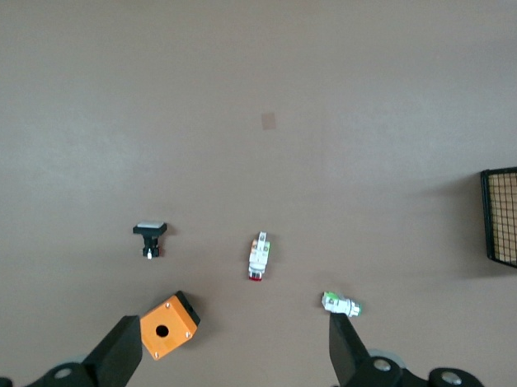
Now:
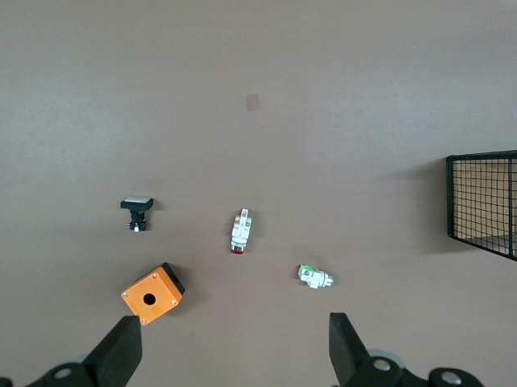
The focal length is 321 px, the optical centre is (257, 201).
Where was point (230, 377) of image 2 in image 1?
out of view
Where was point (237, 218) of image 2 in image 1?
[255, 242]
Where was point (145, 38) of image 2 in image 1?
[159, 61]
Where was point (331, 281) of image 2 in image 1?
[358, 310]
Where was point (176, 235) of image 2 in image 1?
[191, 261]
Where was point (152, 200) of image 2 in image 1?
[165, 225]
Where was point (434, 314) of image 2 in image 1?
[479, 348]
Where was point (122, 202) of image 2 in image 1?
[135, 228]
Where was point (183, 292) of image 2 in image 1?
[198, 323]
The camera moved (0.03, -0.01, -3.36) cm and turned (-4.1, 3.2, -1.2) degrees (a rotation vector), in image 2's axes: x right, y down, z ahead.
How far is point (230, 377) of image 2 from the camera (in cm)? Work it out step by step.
Match in image 1: out of view, so can't triangulate
Estimated depth ≈ 64.8 cm
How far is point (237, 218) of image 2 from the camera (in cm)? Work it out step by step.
Match in image 1: (255, 242)
Lens distortion: small
Corrected for the turn = (255, 242) rotated by (4.1, -3.2, 1.2) degrees = (236, 219)
Shift in x = 236 − 237 = -1 px, too small to triangulate
Estimated depth ≈ 58.5 cm
